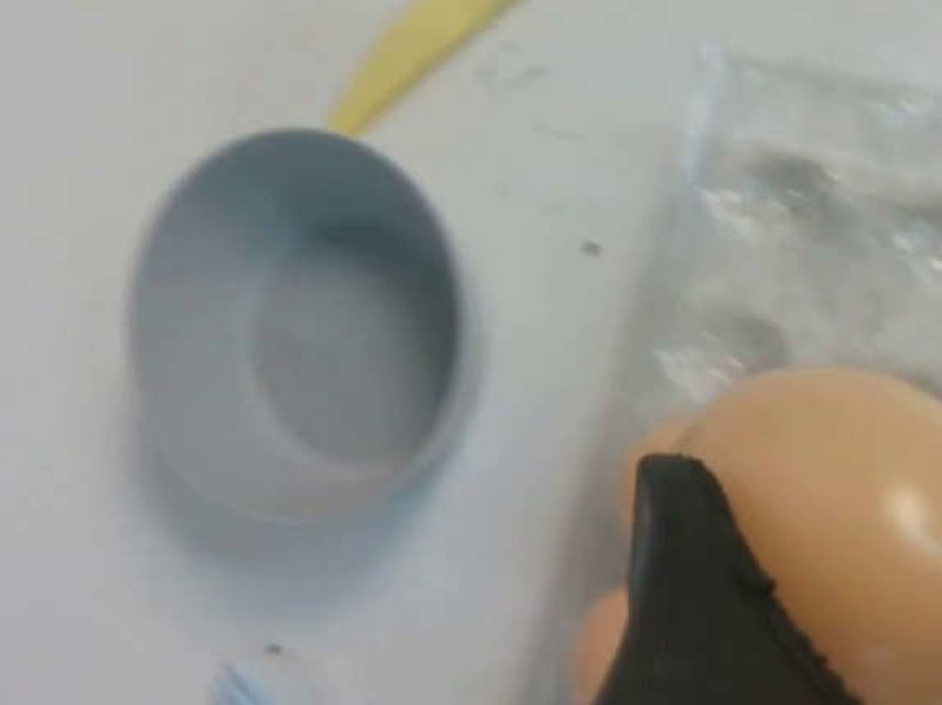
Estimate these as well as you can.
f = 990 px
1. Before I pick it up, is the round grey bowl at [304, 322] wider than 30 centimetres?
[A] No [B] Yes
[A]
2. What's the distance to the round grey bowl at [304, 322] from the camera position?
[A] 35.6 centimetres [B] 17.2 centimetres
[A]
